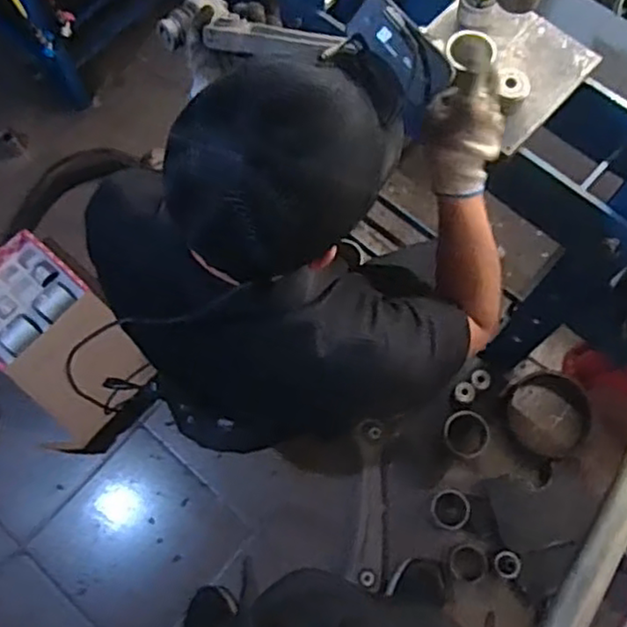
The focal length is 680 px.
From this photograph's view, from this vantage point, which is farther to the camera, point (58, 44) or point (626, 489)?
point (58, 44)

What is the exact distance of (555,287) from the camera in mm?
1049

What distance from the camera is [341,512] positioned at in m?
1.29

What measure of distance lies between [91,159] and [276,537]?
883mm

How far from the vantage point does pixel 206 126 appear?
21.20 inches

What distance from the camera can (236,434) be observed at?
104.7 centimetres

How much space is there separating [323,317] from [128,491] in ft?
2.67

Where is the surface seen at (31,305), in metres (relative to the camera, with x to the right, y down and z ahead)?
(-0.576, -0.016, 1.392)

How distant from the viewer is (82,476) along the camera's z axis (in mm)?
1325

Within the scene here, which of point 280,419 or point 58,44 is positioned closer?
point 280,419

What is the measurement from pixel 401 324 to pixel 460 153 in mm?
201

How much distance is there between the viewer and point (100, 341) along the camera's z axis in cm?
106.6

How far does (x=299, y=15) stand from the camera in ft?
2.96

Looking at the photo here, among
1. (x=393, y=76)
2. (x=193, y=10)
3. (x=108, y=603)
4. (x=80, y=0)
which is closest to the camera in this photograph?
(x=393, y=76)

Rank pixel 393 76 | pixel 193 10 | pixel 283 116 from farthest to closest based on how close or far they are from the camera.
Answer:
pixel 193 10 → pixel 393 76 → pixel 283 116

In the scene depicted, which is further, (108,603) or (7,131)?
(7,131)

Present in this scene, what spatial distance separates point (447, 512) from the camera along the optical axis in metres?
1.26

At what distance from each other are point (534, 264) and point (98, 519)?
1.01 m

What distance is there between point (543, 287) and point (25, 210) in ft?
3.54

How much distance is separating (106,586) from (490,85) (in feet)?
3.63

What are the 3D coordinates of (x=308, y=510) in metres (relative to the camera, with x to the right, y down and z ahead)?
(-0.010, 0.375, 1.312)

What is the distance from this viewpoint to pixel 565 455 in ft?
4.31

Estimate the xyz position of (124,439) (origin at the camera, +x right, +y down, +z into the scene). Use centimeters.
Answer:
(-37.2, 24.7, 135.0)
